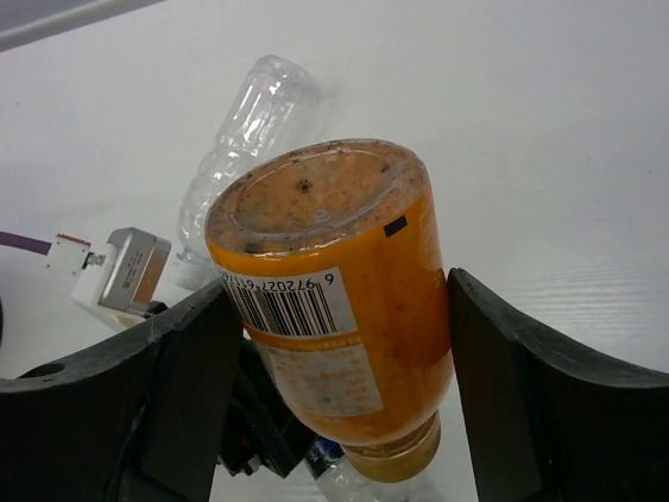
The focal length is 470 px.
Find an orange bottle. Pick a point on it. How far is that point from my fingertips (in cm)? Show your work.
Where the fingertips would meet: at (346, 280), depth ≈ 14.9 cm
Orange bottle: at (322, 237), depth ≈ 10.2 cm
Forward = object depth - fingertip depth = 10.2 - 14.9 = -4.7 cm
Right of the fingertips ≈ -0.4 cm
Down from the fingertips ≈ -1.5 cm
Total distance = √(forward² + right² + down²) = √((-4.7)² + (-0.4)² + (-1.5)²) = 4.9 cm
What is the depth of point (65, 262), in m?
0.235
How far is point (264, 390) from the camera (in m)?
0.260
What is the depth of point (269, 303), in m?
0.109
